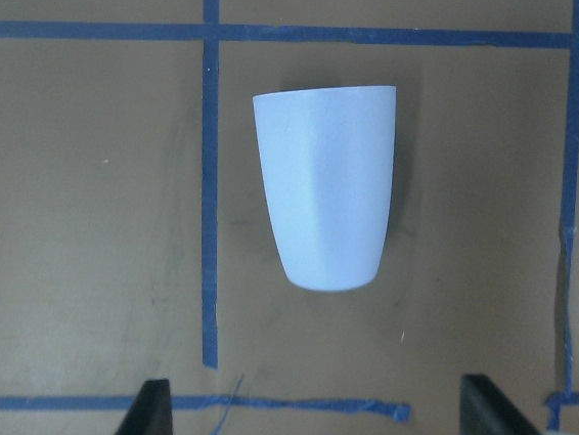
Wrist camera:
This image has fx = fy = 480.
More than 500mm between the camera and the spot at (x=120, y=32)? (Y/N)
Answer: N
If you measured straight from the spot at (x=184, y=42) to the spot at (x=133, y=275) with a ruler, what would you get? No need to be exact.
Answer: approximately 151mm
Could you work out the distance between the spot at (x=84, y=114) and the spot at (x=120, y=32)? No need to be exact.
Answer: approximately 55mm
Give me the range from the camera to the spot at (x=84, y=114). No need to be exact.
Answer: approximately 292mm
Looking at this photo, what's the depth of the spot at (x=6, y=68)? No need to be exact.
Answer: approximately 286mm
